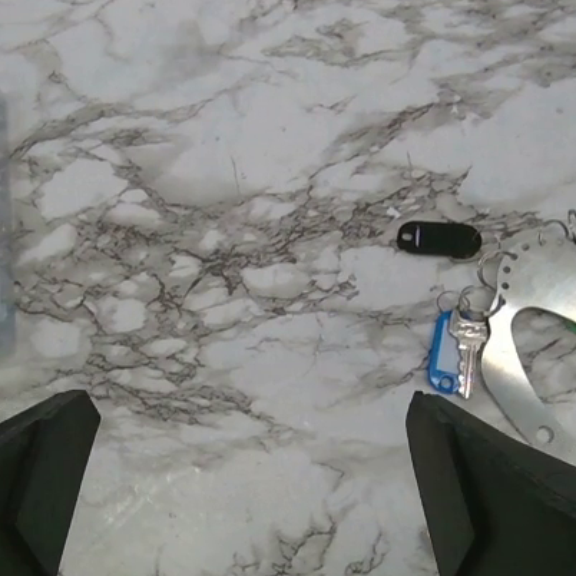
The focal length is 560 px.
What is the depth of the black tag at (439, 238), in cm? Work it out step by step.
Actual size: about 4.7 cm
Endpoints: (399, 234), (480, 243)
Size in pixels = sqrt((480 - 399)^2 + (243 - 234)^2) = 81 px
Depth = focal length * actual size / size in pixels = 560 * 4.7 / 81 = 32.5 cm
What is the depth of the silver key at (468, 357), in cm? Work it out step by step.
Actual size: about 4.5 cm
Endpoints: (468, 318), (468, 397)
Size in pixels = 397 - 318 = 79 px
Depth = focal length * actual size / size in pixels = 560 * 4.5 / 79 = 31.9 cm
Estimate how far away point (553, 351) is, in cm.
31.0
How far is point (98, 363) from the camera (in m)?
0.328
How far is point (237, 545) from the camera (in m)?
0.292
